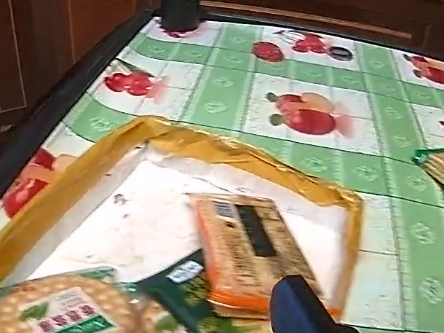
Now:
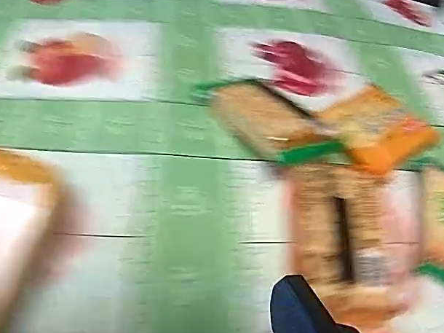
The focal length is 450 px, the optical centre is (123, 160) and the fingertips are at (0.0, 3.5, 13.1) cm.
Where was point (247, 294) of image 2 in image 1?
out of view
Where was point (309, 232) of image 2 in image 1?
out of view
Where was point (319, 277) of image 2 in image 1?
out of view
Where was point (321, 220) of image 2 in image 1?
out of view
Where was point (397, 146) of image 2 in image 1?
out of view
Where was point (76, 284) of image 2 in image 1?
[363, 284]
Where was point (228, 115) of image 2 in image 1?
[442, 174]
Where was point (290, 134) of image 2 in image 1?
out of view
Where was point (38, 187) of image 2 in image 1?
[342, 211]
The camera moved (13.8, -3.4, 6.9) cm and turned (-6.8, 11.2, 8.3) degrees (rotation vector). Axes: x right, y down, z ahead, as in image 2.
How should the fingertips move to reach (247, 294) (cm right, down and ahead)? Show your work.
In image 1: out of view, so can't triangulate
Depth by eye ≈ 22.1 cm
Right of the camera ≈ 6.4 cm
Down from the camera ≈ 7.0 cm
From the fingertips = (right, down, depth) - fingertips = (6.4, 7.0, 22.1) - (0.0, 3.5, 13.1) = (6.4, 3.5, 9.0) cm
Would closing now pinch that exact spot? no
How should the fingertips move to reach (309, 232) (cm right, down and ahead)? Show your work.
In image 1: out of view, so can't triangulate
Depth by eye ≈ 22.2 cm
Right of the camera ≈ 9.9 cm
Down from the camera ≈ 3.8 cm
From the fingertips = (right, down, depth) - fingertips = (9.9, 3.8, 22.2) - (0.0, 3.5, 13.1) = (9.9, 0.3, 9.1) cm
Would closing now pinch that exact spot? no
